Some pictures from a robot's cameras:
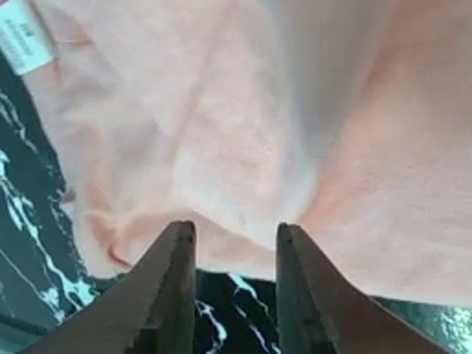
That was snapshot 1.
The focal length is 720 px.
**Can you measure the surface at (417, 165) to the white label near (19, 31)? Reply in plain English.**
Between the surface at (417, 165) and the white label near (19, 31), the distance is 6.0 inches.

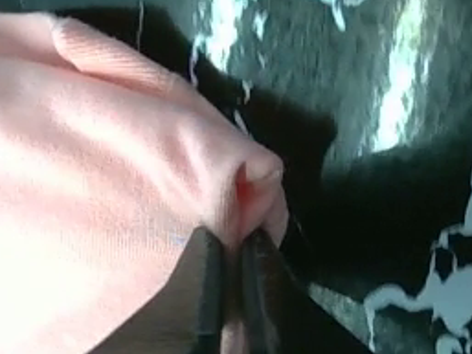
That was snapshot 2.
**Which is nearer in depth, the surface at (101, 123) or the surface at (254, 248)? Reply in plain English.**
Of the surface at (254, 248) and the surface at (101, 123), the one nearer the lens is the surface at (254, 248).

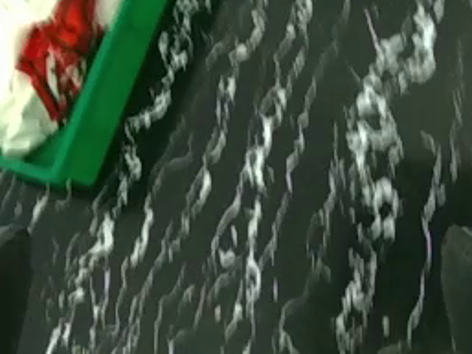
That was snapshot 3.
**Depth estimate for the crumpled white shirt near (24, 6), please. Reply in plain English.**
The crumpled white shirt near (24, 6) lies at roughly 32.1 inches from the camera.

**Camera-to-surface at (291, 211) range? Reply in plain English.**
As far as I can tell, the surface at (291, 211) is 23.8 inches from the camera.

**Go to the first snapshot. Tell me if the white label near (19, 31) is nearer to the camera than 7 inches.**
No

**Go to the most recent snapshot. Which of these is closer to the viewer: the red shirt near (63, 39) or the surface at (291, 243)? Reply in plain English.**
From the camera's viewpoint, the closer of the red shirt near (63, 39) and the surface at (291, 243) is the surface at (291, 243).

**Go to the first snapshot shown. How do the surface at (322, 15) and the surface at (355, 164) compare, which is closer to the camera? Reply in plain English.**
Weighing the surface at (322, 15) against the surface at (355, 164) for camera distance, the nearer is the surface at (322, 15).

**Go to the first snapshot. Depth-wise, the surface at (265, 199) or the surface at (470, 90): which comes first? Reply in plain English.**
In the comparison between the surface at (265, 199) and the surface at (470, 90), the closer to the camera is the surface at (470, 90).

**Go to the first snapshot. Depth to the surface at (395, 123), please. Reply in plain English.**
The surface at (395, 123) has a depth from the camera of 7.1 inches.

